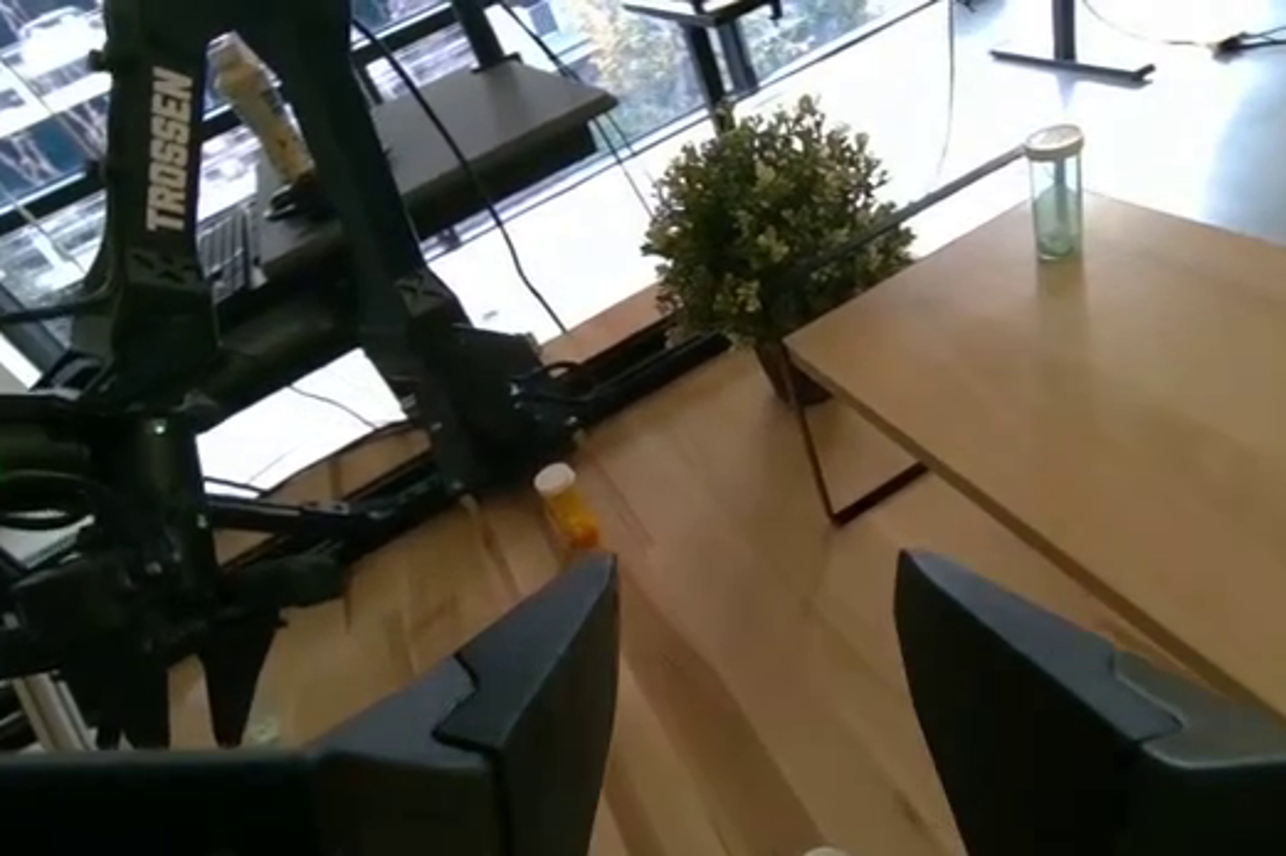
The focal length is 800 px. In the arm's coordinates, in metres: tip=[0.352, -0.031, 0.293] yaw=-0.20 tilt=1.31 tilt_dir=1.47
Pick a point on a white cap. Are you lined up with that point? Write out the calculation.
White cap: pixel (1055, 144)
Going straight down, the gripper lands: below the image
Gap right in the image ≈ 0.140 m
Gap up in the image ≈ 0.314 m
Image right, in the arm's axes = (cos(yaw), sin(yaw)) = (cos(-0.20), sin(-0.20)) = (0.980, -0.199)
Image up, in the arm's axes = (-sin(yaw), cos(yaw)) = (0.199, 0.980)
Move = gap right × image right + gap up × image up = 0.140 × (0.980, -0.199) + 0.314 × (0.199, 0.980) = (0.200, 0.280) m
Target = tip + move = (0.352, -0.031) + (0.200, 0.280) = (0.552, 0.249) m
Length of the move = √(0.200² + 0.280²) = 0.344 m
Lined up (within 0.02 m)? 0.344 ≥ 0.02, so no
